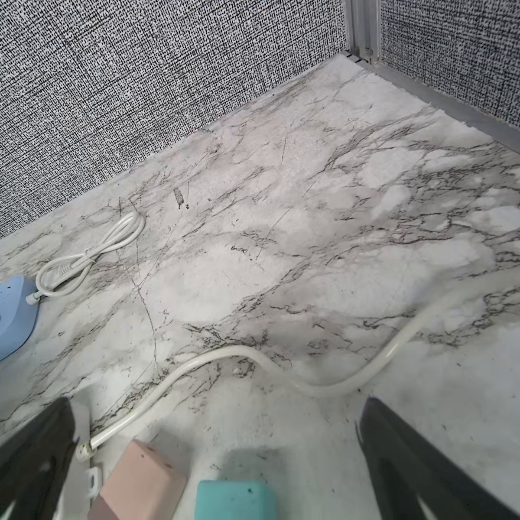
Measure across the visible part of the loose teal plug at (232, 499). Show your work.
Physical size: about 4.5 cm
Edges: (196, 499), (278, 499)
Apparent size = 278 - 196 = 82 px
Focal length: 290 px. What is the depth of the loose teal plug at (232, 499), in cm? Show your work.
Distance = focal length * physical size / apparent size = 290 * 4.5 / 82 = 15.9 cm
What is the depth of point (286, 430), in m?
0.18
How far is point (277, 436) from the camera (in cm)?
18.4
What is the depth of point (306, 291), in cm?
23.5
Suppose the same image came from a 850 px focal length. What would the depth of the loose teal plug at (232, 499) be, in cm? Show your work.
Distance = focal length * physical size / apparent size = 850 * 4.5 / 82 = 46.6 cm
